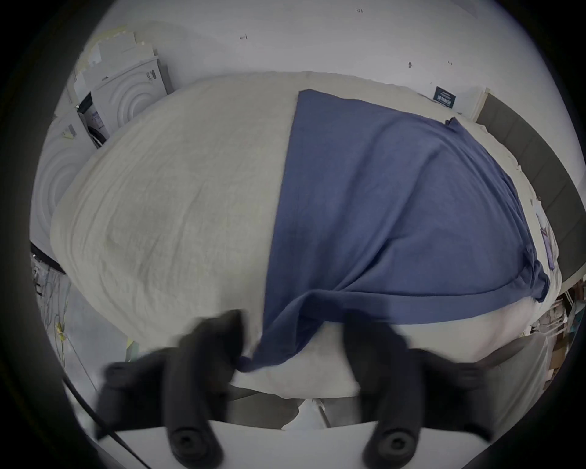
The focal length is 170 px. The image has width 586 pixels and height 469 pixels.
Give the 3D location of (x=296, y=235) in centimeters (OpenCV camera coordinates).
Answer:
(0.3, 0.0, 15.5)

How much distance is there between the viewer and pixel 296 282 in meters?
0.135

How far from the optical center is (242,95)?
362mm

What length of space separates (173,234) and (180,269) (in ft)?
0.140

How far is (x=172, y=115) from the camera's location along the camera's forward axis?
34.4 cm

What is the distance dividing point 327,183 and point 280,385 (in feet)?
0.686

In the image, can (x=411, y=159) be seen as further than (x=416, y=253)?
Yes

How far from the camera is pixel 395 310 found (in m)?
0.141

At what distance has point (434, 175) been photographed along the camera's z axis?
0.204 metres

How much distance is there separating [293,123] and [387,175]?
0.170 meters

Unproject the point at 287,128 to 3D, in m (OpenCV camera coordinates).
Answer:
(-0.010, -0.174, 0.248)

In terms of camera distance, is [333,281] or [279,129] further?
[279,129]

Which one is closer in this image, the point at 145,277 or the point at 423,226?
the point at 145,277

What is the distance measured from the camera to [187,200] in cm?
17.6

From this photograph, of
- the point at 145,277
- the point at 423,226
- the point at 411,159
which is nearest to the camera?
the point at 145,277

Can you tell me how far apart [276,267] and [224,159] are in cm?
16.8

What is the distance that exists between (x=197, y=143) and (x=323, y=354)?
1.097 feet

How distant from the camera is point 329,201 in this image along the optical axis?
18.3 cm

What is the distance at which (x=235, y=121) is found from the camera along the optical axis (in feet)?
0.887

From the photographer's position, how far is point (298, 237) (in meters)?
0.154

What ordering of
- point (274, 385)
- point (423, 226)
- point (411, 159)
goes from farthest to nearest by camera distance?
point (411, 159)
point (423, 226)
point (274, 385)

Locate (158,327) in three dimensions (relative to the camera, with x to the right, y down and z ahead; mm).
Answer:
(-122, 84, 110)

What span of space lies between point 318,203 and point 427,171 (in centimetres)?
20.0
